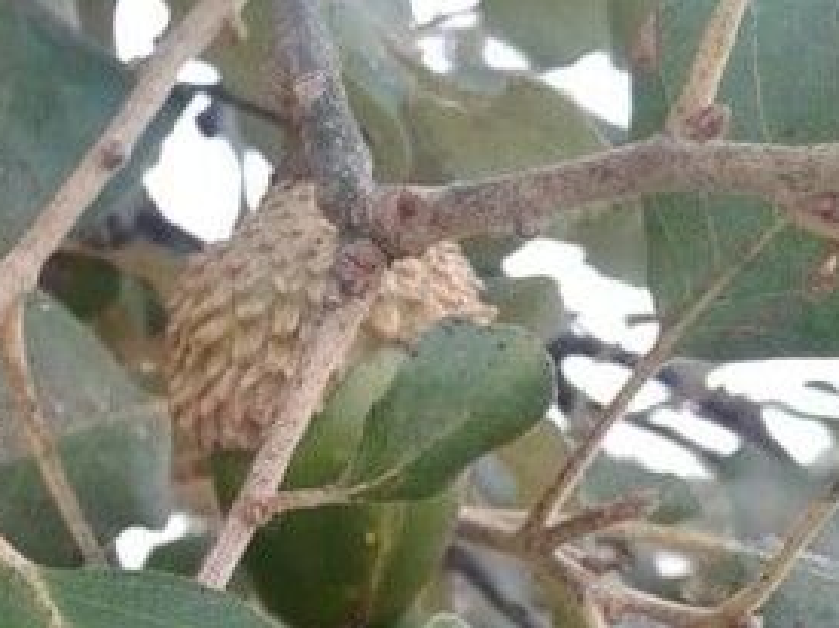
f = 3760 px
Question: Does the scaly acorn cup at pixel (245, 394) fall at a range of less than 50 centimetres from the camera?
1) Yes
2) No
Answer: 1) Yes

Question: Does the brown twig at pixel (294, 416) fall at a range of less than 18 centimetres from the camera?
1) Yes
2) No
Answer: 2) No

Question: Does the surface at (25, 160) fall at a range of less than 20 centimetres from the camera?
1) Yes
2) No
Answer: 2) No

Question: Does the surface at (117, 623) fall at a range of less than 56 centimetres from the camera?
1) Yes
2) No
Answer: 1) Yes

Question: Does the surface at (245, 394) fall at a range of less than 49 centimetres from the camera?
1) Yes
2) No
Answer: 1) Yes

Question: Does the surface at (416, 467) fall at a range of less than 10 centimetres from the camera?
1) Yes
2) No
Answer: 2) No

